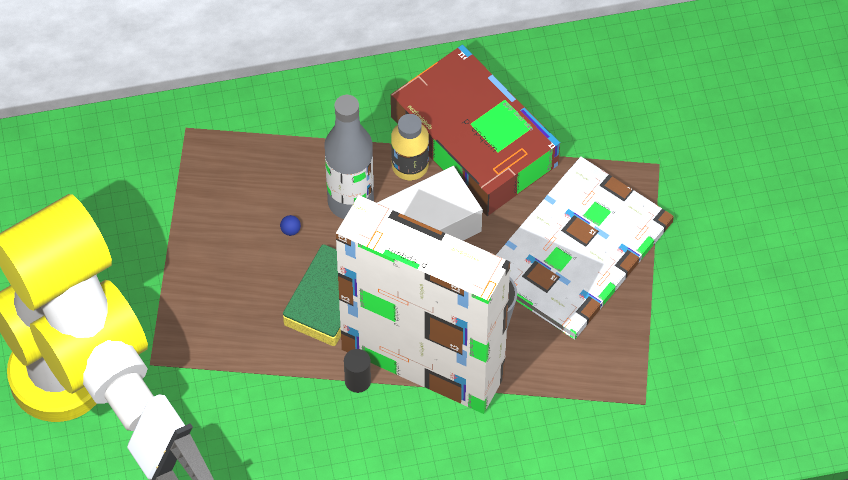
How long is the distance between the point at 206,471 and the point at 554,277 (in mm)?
656

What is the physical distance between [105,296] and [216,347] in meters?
0.385

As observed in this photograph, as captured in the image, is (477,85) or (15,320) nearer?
(15,320)

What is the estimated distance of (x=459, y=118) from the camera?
3847 mm

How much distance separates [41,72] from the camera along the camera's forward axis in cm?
414.6

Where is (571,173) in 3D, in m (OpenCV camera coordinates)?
(0.191, -0.086, 3.855)

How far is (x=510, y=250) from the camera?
149.54 inches

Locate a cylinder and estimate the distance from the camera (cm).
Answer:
(357,370), 366.9 cm

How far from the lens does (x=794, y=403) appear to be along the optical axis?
371.0 centimetres

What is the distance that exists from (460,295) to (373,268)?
118 millimetres

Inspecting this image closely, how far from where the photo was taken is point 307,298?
12.291 ft

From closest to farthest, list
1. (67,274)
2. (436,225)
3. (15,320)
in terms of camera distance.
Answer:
(67,274), (15,320), (436,225)

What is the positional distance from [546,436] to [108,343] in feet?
2.005

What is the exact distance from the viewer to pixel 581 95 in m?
3.934

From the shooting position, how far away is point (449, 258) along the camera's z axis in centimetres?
346.9

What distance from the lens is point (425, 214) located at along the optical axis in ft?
12.385

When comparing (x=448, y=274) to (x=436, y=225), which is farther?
(x=436, y=225)

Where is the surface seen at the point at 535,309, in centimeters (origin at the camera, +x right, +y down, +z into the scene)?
(14.1, 8.8, 376.7)
